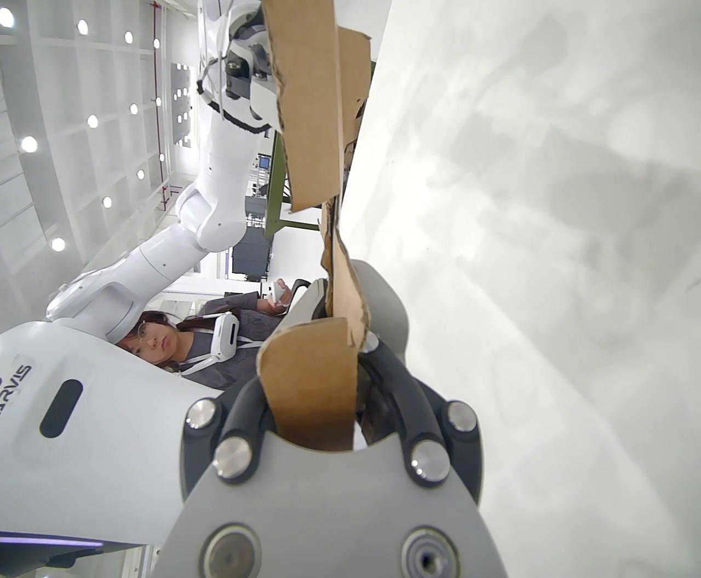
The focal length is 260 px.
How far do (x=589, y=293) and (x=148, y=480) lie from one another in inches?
19.41

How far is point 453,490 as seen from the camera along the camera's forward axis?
0.175 ft

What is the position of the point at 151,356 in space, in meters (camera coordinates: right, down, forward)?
(-0.620, 0.251, 0.845)

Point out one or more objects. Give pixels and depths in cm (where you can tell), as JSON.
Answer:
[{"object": "cardboard", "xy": [309, 109]}, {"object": "seated person", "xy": [251, 323], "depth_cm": 97.2}]

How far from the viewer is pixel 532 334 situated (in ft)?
0.722

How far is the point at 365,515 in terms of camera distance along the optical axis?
51 mm

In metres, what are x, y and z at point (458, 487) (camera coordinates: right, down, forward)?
(0.026, 0.045, 0.054)

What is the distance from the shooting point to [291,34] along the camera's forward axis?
65mm

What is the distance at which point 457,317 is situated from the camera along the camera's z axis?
1.018 feet

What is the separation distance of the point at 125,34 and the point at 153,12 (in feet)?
3.662

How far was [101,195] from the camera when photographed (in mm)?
4715

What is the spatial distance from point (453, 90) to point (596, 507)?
1.458ft

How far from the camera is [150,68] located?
517.9 centimetres

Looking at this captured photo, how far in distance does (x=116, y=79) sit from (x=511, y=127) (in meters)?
7.008

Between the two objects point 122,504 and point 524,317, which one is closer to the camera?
point 524,317

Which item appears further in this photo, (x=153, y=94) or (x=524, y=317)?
(x=153, y=94)

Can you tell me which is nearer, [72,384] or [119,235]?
[72,384]

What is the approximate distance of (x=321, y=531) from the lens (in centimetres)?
4.8
